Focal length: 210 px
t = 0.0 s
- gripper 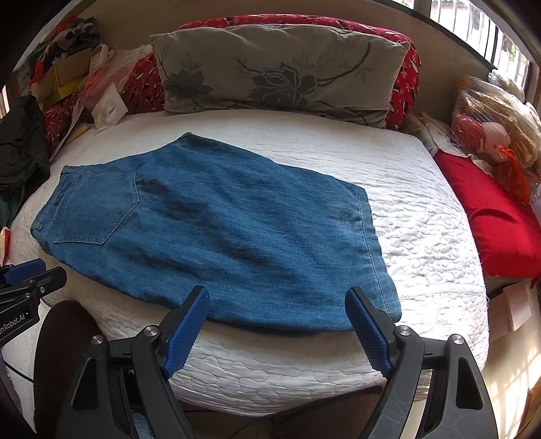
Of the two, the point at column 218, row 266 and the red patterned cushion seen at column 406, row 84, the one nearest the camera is the point at column 218, row 266.
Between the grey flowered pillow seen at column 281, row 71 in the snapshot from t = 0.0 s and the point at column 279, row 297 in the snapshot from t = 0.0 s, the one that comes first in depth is the point at column 279, row 297 in the snapshot from t = 0.0 s.
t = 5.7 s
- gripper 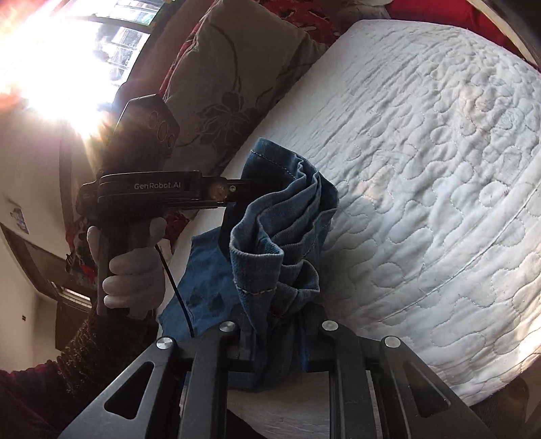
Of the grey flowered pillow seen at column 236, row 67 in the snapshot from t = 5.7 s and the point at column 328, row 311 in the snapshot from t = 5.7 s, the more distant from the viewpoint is the grey flowered pillow seen at column 236, row 67 in the snapshot from t = 5.7 s.
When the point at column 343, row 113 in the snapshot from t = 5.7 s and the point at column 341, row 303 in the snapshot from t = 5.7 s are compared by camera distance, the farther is the point at column 343, row 113 in the snapshot from t = 5.7 s.
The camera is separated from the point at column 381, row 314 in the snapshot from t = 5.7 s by 122 mm.
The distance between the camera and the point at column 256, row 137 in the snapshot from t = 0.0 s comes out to 371 mm.
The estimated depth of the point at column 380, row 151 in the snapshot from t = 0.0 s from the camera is 386 mm.
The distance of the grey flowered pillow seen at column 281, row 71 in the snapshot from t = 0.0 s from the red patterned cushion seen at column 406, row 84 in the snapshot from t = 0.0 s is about 390 mm.
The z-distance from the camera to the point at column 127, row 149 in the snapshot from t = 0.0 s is 355 mm.
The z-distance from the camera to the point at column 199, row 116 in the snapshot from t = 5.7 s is 406 mm.
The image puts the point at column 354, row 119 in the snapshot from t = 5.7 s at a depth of 194 mm.
